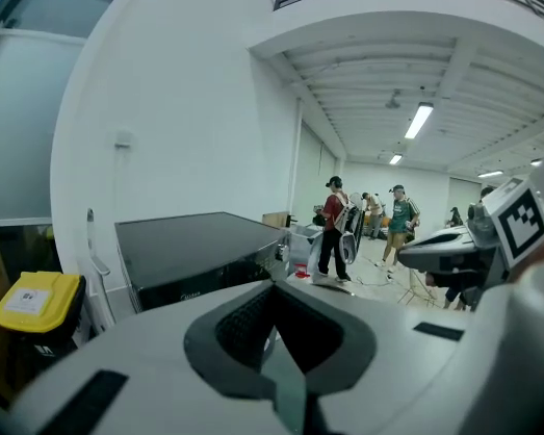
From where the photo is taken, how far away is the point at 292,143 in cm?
210.3

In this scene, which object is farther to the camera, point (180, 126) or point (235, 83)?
point (235, 83)

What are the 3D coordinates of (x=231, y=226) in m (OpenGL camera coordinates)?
(-0.178, -0.040, -0.681)

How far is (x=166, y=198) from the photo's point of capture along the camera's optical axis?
88.0 cm

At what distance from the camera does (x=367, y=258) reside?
10.451 feet

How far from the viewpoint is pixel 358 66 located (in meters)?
1.250

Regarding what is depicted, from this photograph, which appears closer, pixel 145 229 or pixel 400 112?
pixel 145 229

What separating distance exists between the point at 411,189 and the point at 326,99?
169.51 inches

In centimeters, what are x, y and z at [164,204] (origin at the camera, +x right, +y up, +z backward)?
(-67.7, 7.1, -87.8)

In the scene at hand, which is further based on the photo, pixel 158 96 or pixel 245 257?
pixel 158 96

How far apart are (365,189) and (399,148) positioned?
65.90 inches

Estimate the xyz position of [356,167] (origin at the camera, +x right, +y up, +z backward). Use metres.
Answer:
(2.847, 1.655, -4.738)

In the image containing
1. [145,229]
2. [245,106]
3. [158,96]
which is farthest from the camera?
[245,106]

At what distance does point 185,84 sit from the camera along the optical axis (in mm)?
748

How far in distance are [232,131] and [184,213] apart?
774 mm

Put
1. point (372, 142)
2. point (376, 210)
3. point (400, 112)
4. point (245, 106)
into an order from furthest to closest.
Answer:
point (376, 210) > point (372, 142) > point (400, 112) > point (245, 106)

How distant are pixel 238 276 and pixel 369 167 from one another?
18.387ft

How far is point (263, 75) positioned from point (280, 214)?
1706 mm

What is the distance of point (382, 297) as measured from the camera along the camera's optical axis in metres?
1.927

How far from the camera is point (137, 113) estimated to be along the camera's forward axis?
0.596m

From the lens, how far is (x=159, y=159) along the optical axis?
2.570 feet

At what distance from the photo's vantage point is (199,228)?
23.42 inches

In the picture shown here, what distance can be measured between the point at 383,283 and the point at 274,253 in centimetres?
271.2
